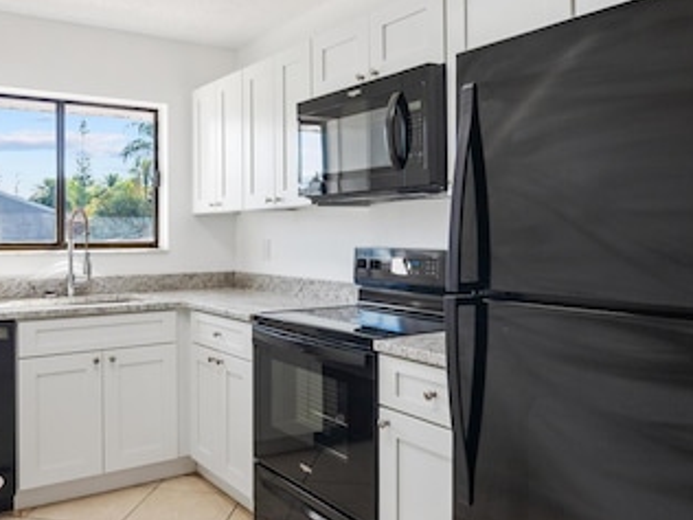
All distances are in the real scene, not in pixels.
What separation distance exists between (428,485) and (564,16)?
1.43m

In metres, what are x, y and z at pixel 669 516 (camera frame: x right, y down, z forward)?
(0.53, 0.43, 1.17)

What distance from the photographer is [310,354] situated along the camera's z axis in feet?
7.71

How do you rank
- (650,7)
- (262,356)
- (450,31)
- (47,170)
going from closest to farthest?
1. (650,7)
2. (450,31)
3. (262,356)
4. (47,170)

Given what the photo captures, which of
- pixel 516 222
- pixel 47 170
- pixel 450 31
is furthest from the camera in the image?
pixel 47 170

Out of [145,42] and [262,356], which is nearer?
[262,356]

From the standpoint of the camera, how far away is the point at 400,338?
6.88 ft

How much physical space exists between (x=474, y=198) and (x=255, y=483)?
1.83 metres

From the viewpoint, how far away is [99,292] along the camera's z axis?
135 inches

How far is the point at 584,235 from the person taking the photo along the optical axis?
127 centimetres

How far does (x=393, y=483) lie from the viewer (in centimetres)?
207

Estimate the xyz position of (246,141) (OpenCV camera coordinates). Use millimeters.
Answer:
(-549, -638, 3270)

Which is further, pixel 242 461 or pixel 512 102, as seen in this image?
pixel 242 461

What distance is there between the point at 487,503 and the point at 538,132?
0.81m

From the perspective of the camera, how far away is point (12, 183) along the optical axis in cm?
326

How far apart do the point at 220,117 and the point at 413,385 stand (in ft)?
7.03

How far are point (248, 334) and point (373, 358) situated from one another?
85 centimetres

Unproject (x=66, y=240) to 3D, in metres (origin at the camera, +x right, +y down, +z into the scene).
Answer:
(-1.62, -0.11, 3.38)

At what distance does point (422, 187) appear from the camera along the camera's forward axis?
225cm

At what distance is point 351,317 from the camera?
262 cm

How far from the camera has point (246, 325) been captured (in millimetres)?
2776

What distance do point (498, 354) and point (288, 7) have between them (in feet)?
8.54

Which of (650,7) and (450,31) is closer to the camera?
(650,7)
